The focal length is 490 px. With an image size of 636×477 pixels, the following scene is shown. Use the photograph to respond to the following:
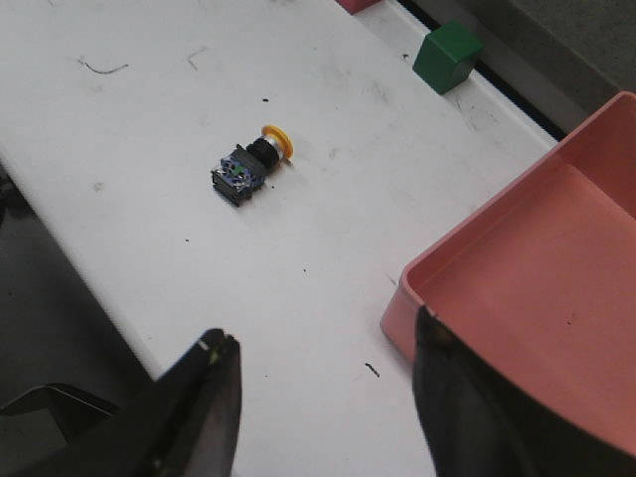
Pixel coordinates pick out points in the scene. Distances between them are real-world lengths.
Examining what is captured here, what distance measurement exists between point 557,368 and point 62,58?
1.808ft

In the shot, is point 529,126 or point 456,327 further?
point 529,126

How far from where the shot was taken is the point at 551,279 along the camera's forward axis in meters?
0.461

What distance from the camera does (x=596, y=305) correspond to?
1.495ft

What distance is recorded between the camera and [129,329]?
0.389 metres

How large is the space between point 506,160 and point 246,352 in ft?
1.111

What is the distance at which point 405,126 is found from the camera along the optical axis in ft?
1.738

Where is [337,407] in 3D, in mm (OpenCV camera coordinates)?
(17, 141, 383)

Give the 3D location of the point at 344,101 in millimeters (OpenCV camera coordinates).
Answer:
(32, -136, 533)

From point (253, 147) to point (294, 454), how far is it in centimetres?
26.1

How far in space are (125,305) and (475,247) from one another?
0.315 m

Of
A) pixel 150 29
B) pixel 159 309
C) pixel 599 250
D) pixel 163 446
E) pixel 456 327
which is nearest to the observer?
pixel 163 446

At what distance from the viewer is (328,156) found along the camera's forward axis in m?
0.497

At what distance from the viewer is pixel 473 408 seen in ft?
0.278

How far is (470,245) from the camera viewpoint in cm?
46.4

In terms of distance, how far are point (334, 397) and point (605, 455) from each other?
0.338m

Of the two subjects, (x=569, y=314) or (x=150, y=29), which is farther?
(x=150, y=29)

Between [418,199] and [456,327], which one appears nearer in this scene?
[456,327]

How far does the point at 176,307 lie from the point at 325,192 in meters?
0.176

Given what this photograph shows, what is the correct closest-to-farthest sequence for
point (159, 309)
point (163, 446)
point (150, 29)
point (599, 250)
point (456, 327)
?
point (163, 446) → point (159, 309) → point (456, 327) → point (599, 250) → point (150, 29)

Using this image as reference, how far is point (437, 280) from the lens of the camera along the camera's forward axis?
1.454 feet

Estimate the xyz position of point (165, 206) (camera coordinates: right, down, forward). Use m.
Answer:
(-0.134, -0.019, 0.441)

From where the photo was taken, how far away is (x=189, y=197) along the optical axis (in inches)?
17.70
